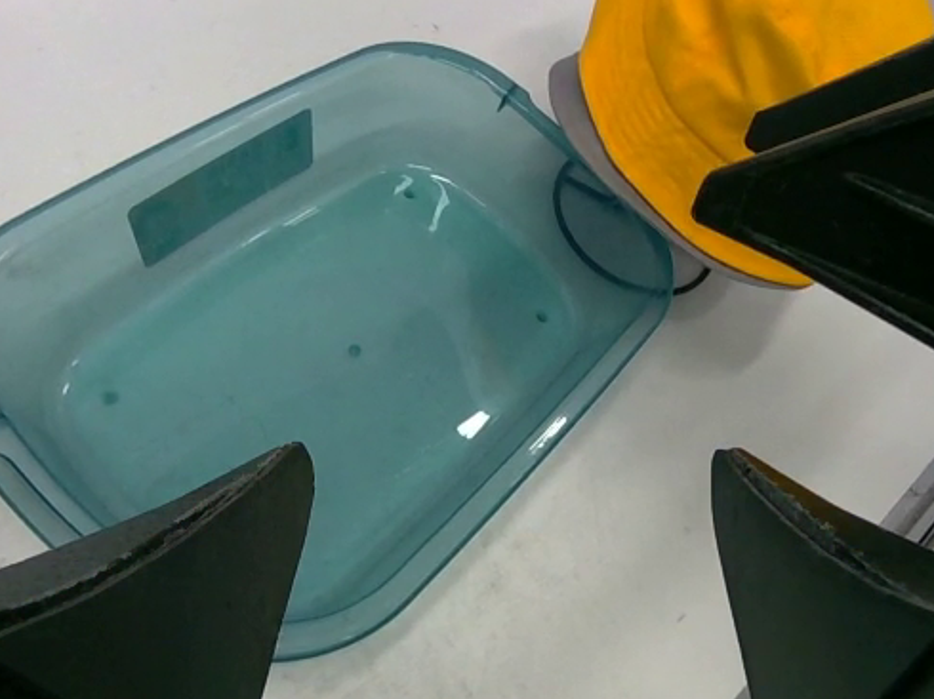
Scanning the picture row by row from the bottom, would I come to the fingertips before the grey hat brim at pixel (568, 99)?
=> Yes.
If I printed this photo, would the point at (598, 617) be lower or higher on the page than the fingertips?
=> In the photo, the point at (598, 617) appears lower than the fingertips.
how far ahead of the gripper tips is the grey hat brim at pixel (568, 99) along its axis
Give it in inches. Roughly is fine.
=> 13 in or so.
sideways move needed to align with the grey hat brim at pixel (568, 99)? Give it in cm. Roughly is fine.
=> 2 cm right, approximately.
